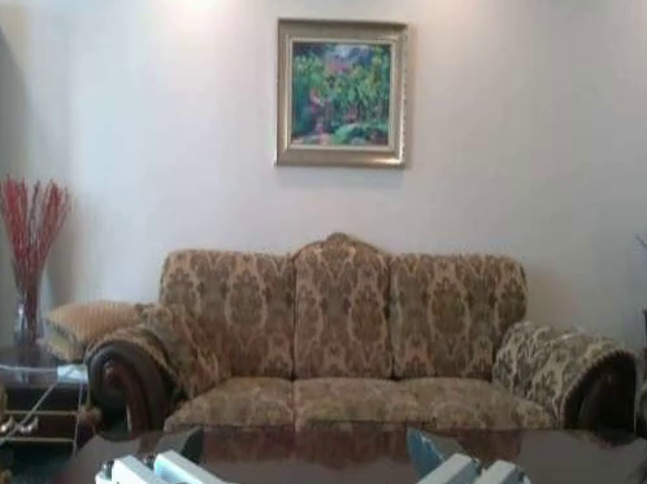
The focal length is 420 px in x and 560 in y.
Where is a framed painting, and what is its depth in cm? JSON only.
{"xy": [342, 70], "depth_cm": 262.0}
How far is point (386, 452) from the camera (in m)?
1.193
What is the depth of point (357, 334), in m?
2.351
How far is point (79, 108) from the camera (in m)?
2.641
